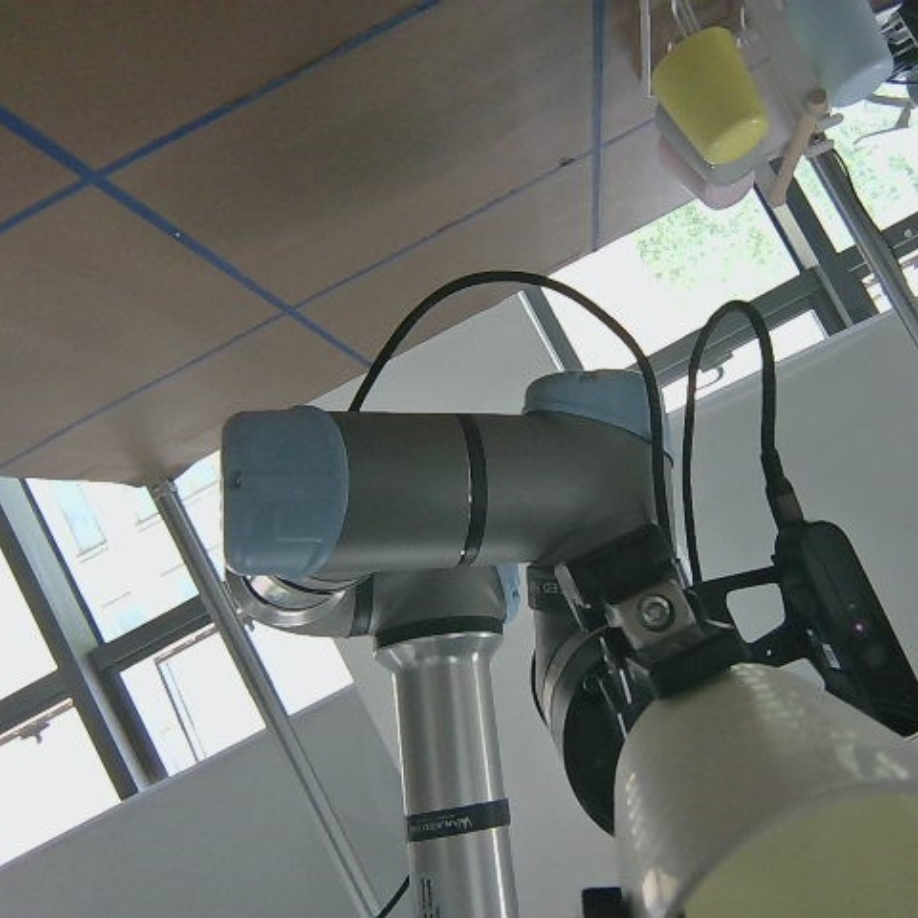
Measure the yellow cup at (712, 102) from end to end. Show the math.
Actual span ≈ 9.9 cm
Edge pixels: (683, 43), (740, 158)
Span in the image = √((740 - 683)² + (158 - 43)²) = 128 px
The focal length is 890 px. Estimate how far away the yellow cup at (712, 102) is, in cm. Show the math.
Distance from the camera = focal length × actual span / span in the image = 890 × 9.9 / 128 = 68.8 cm
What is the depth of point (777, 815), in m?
0.120
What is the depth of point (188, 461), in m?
1.376
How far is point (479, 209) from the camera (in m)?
1.007
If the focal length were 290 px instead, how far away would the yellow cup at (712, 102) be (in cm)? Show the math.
Distance from the camera = focal length × actual span / span in the image = 290 × 9.9 / 128 = 22.4 cm
